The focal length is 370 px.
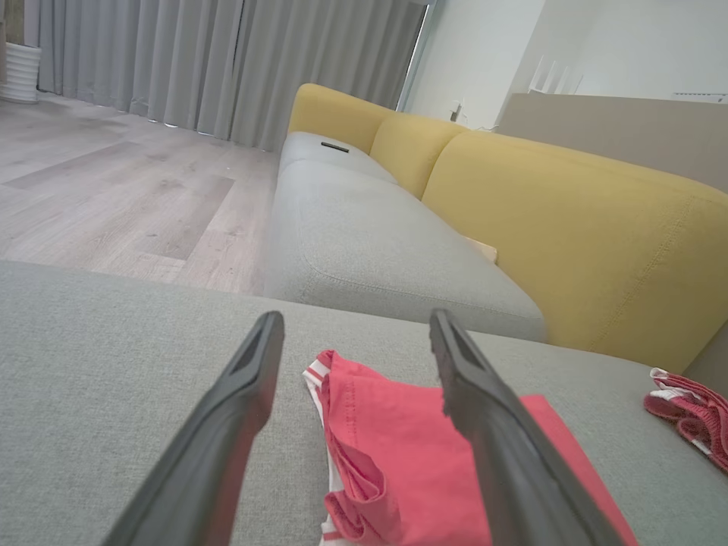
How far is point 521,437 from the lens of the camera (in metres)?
0.066

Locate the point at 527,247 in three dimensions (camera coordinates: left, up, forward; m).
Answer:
(-0.424, 0.066, 0.976)

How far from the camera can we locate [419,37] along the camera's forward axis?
341.8cm

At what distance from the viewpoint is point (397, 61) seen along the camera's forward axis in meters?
3.497

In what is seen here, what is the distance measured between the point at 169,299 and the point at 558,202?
88.6cm

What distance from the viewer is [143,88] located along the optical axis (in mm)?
3190

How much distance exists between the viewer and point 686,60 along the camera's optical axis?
1.294 meters

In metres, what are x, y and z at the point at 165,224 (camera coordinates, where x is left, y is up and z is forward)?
(0.763, 0.185, 1.405)

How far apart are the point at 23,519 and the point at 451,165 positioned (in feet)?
5.109

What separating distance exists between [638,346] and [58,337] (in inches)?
36.16

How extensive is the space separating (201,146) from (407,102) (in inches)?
70.62

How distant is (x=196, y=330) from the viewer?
329 mm

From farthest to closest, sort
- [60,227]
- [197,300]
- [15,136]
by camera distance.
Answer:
[15,136] > [60,227] > [197,300]

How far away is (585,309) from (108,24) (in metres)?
3.959

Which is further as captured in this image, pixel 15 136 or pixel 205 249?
pixel 15 136

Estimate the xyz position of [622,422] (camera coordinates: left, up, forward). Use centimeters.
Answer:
(-28.1, -16.3, 39.5)

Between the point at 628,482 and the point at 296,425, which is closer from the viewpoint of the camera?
the point at 296,425

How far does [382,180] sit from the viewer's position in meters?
1.638

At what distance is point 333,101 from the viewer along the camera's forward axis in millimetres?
2716

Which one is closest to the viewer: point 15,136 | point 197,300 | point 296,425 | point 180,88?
point 296,425

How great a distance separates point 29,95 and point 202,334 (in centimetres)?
332.6

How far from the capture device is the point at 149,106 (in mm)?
3242

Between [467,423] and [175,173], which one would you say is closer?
[467,423]
